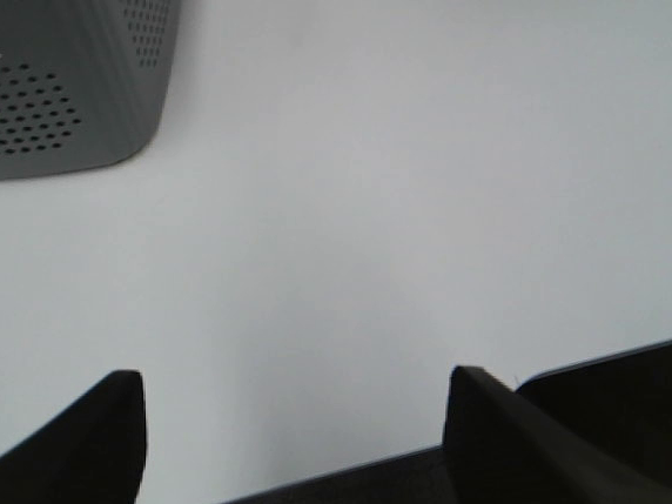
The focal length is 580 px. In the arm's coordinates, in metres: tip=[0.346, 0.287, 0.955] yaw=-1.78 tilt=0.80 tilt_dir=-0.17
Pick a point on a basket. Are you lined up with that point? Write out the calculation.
Basket: at (38, 93)
Going straight down, the gripper lands at: (301, 484)
Gap right in the picture ≈ -0.156 m
Gap up in the picture ≈ 0.211 m
Picture right, in the arm's axes = (cos(yaw), sin(yaw)) = (cos(-1.78), sin(-1.78)) = (-0.208, -0.978)
Picture up, in the arm's axes = (-sin(yaw), cos(yaw)) = (0.978, -0.208)
Move = gap right × picture right + gap up × picture up = -0.156 × (-0.208, -0.978) + 0.211 × (0.978, -0.208) = (0.239, 0.109) m
New position = tip + move = (0.346, 0.287) + (0.239, 0.109) = (0.585, 0.396) m
Distance to move = √(0.239² + 0.109²) = 0.263 m
Lined up (within 0.02 m)? 0.263 ≥ 0.02, so no
